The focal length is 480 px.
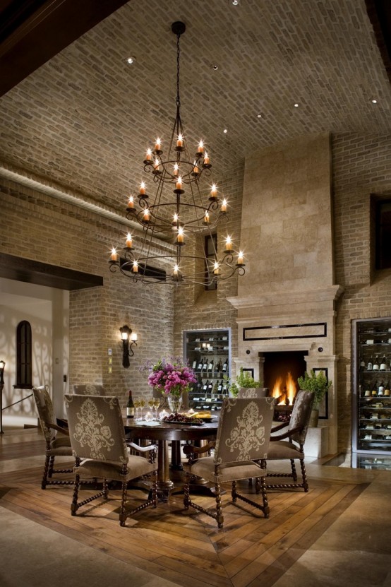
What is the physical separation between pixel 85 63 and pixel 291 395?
20.3 ft

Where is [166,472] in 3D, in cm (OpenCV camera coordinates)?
(-28, 176, 477)

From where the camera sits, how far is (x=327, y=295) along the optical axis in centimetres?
789

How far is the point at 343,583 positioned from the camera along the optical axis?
2.85 metres

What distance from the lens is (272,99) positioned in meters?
7.32

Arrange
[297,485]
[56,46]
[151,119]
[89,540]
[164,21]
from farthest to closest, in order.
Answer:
1. [151,119]
2. [164,21]
3. [297,485]
4. [89,540]
5. [56,46]

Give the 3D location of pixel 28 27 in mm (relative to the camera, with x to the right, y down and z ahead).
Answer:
(-760, -1211, 2197)

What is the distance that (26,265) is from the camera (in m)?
7.54

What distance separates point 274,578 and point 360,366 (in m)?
5.44

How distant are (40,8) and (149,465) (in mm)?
3425

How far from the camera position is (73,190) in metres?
8.25

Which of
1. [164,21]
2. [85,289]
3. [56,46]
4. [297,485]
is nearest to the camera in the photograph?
[56,46]

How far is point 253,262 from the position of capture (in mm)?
8781

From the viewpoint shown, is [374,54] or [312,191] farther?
[312,191]

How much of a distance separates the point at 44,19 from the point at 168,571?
3.09 meters

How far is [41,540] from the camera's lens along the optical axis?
349cm

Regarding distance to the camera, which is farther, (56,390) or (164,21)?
(56,390)

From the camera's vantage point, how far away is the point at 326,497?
4.67 m

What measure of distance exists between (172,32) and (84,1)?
14.0ft

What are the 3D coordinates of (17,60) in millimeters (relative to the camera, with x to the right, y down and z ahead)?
(-881, -1156, 2395)

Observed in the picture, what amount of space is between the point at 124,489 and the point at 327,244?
5562mm

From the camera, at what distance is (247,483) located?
5188mm

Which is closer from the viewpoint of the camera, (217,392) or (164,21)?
(164,21)
